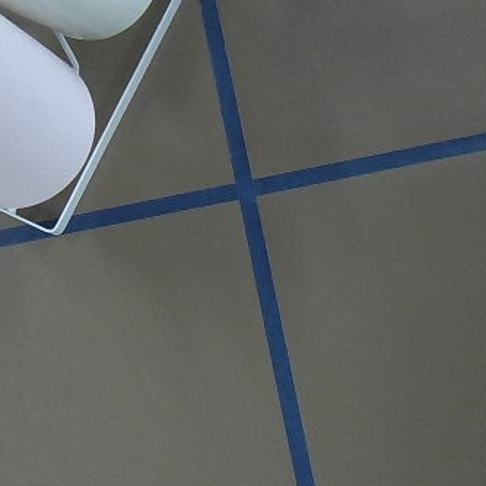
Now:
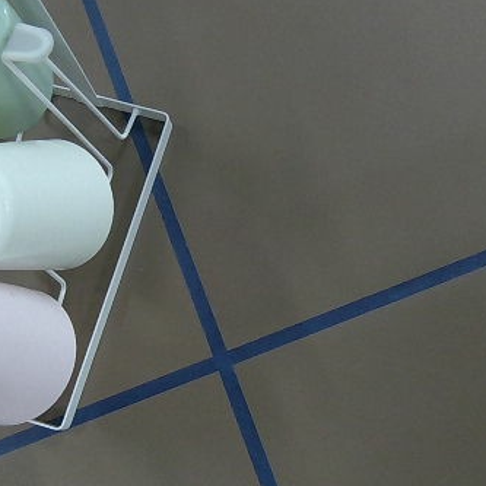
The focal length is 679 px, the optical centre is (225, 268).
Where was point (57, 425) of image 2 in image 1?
[50, 227]
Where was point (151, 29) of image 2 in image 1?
out of view
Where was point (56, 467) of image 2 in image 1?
[40, 274]
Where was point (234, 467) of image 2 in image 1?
[239, 306]
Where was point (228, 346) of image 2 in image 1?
[254, 174]
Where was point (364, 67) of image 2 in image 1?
out of view
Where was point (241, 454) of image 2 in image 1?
[249, 293]
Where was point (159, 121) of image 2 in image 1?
out of view
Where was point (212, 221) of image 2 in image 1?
[259, 28]
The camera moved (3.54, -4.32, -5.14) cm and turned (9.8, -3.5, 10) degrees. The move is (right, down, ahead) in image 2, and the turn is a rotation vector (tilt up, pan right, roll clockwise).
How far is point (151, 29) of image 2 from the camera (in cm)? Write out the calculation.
In image 1: out of view, so can't triangulate
Depth by eye ≈ 51.1 cm
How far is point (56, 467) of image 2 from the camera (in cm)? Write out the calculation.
In image 1: (40, 274)
Lens distortion: small
Without the rotation = (40, 274) rotated by (-9.8, 3.5, -10) degrees = (95, 419)
Disparity in y = 419 − 467 = -48 px
Pixels from centre = 419 − 268 = 151 px
Depth = (focal length × move down − pixels from centre × move ahead) / disparity = (679 × (-4.32) − 151 × (-5.14)) / (-48) = (-2933.28 − (-776.14)) / (-48) = -2157.14 / (-48) = 44.9 cm
